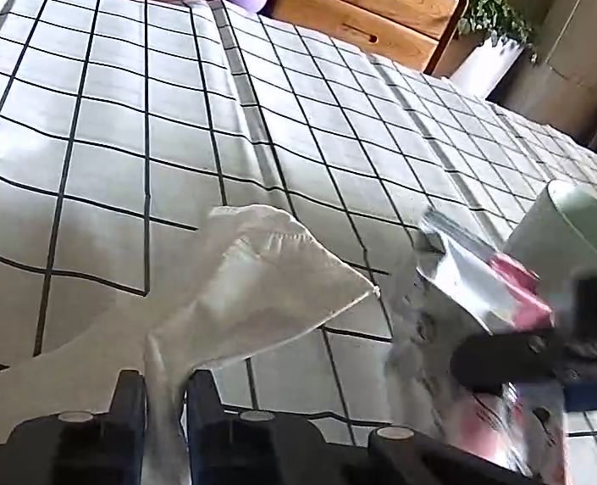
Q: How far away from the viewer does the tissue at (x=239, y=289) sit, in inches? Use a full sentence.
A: Relative to the camera, the tissue at (x=239, y=289) sits at a depth of 6.3 in.
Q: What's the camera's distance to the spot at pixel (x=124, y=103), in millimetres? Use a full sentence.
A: From the viewpoint of this photo, the spot at pixel (x=124, y=103) is 334 mm away.
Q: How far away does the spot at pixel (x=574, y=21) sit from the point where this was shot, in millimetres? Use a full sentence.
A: The spot at pixel (x=574, y=21) has a depth from the camera of 1791 mm.
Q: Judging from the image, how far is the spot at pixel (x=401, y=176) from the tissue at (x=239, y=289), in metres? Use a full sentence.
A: The straight-line distance between the spot at pixel (x=401, y=176) and the tissue at (x=239, y=289) is 0.275 m.
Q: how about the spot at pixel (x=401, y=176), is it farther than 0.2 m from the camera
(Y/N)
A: Y
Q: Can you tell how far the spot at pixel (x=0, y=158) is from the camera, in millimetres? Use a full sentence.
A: The spot at pixel (x=0, y=158) appears at a camera distance of 248 mm.
